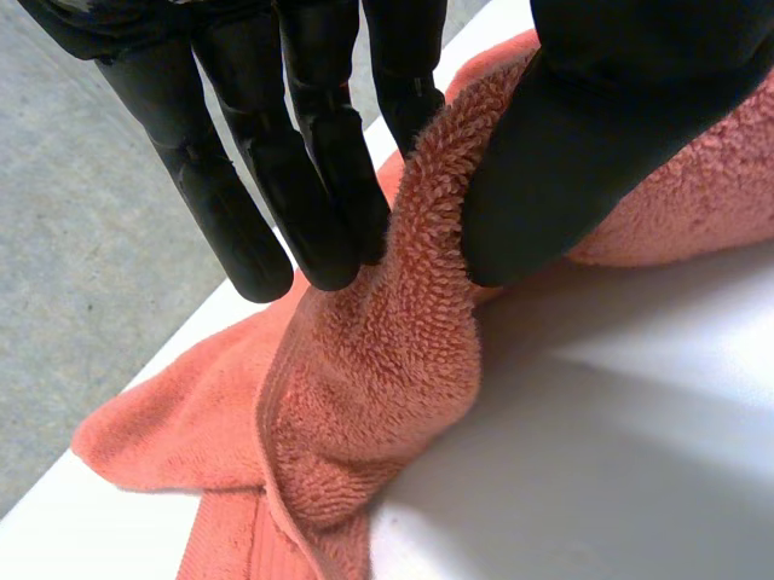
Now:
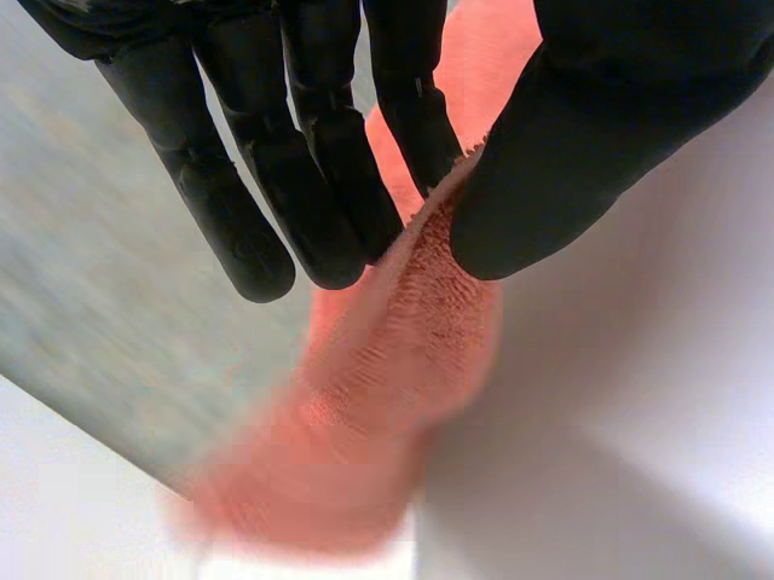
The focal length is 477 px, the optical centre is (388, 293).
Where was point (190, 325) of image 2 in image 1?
out of view
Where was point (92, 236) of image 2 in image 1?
out of view
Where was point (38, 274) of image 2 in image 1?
out of view
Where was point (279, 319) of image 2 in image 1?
[24, 365]
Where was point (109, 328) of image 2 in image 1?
out of view
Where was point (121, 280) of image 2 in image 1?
out of view
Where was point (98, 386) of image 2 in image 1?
out of view
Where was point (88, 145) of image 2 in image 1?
out of view
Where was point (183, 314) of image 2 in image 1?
out of view
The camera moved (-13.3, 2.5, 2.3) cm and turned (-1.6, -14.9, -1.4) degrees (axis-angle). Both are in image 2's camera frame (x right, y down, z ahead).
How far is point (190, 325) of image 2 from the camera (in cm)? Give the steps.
Same point in image 1: out of view, so can't triangulate
Depth ≈ 61.2 cm
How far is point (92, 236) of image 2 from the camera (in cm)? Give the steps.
Same point in image 1: out of view, so can't triangulate
Depth ≈ 57.0 cm
